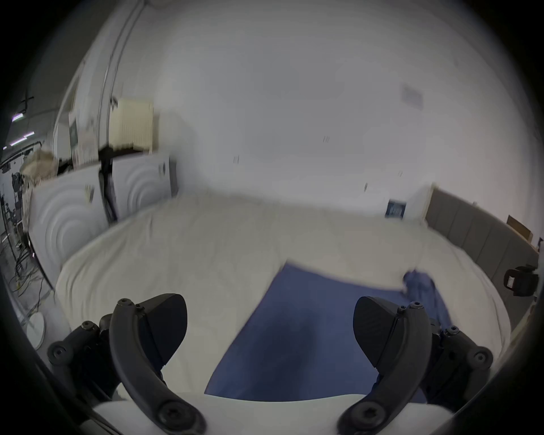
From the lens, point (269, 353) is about 23.9 centimetres away.
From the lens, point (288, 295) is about 37.9 centimetres away.
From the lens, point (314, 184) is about 110.2 centimetres away.
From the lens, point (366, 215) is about 96.3 centimetres away.
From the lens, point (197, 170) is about 124.8 centimetres away.
